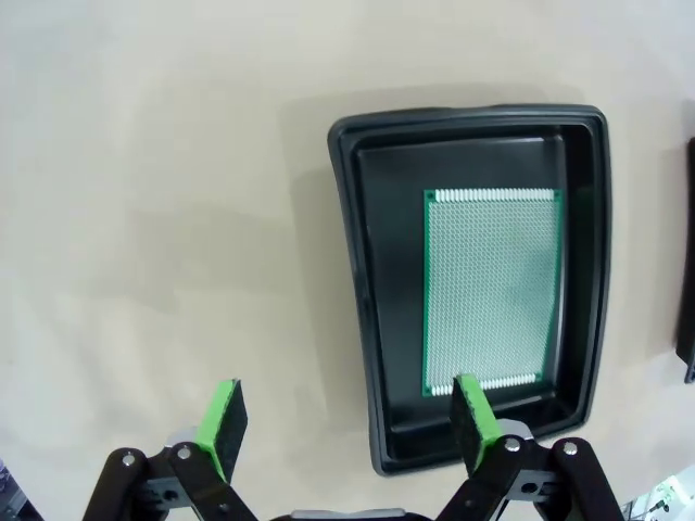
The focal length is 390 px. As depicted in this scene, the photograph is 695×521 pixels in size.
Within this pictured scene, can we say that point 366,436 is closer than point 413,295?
No

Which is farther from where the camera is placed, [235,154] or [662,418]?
[662,418]

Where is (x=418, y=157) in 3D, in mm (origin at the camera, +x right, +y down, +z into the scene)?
(35, -54, 188)

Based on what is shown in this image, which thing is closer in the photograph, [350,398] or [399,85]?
[399,85]

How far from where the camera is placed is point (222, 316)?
20.6 cm

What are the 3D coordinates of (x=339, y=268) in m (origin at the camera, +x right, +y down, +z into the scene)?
(-0.004, 0.001, 0.201)

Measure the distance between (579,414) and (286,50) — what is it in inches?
10.57

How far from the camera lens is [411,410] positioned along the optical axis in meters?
0.227

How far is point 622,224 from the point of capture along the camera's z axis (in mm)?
202

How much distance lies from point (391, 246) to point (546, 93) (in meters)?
0.122

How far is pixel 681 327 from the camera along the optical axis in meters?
0.218

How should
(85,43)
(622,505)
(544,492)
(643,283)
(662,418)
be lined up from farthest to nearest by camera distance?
1. (622,505)
2. (662,418)
3. (643,283)
4. (85,43)
5. (544,492)

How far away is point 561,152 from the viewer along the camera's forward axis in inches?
7.33

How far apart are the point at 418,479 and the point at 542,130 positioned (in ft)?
0.780

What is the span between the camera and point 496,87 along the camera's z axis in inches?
7.03

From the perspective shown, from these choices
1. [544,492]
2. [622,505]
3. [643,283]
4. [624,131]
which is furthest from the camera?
[622,505]

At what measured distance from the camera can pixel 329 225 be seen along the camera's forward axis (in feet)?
0.640

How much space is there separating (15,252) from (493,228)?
11.60 inches

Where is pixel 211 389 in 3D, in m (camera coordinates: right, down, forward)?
(-0.082, 0.074, 0.218)

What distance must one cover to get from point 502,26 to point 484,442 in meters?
0.195

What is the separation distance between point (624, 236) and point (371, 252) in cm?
16.4

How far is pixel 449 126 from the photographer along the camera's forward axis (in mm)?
160

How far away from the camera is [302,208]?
19.2 cm
